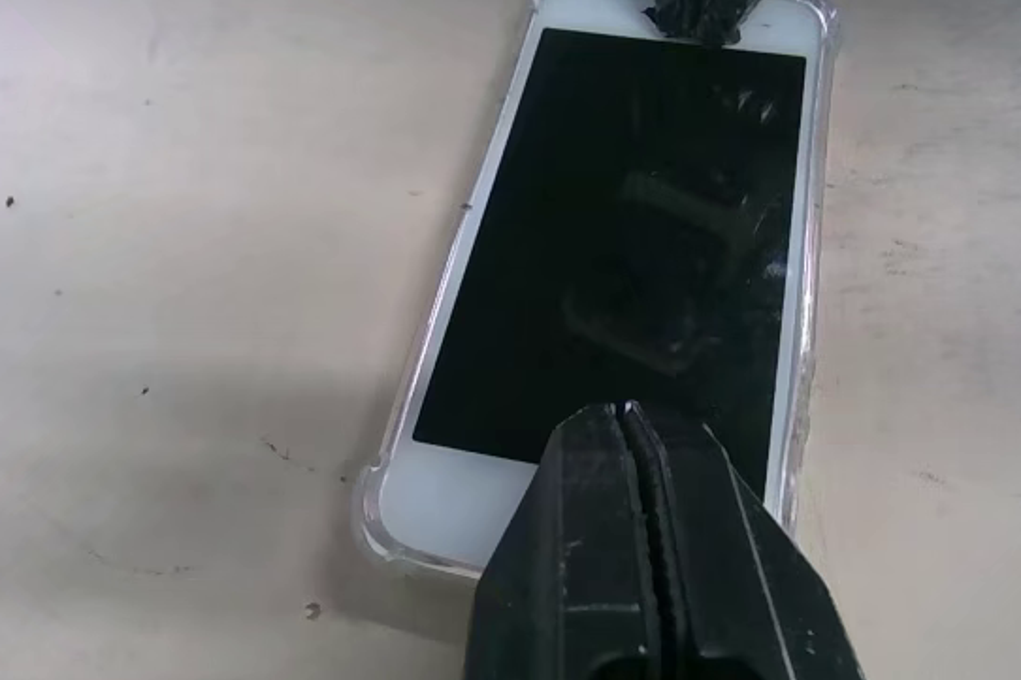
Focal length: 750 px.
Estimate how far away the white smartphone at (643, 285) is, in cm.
12.2
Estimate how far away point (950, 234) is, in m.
0.125
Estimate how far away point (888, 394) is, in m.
0.113
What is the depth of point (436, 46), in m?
0.147
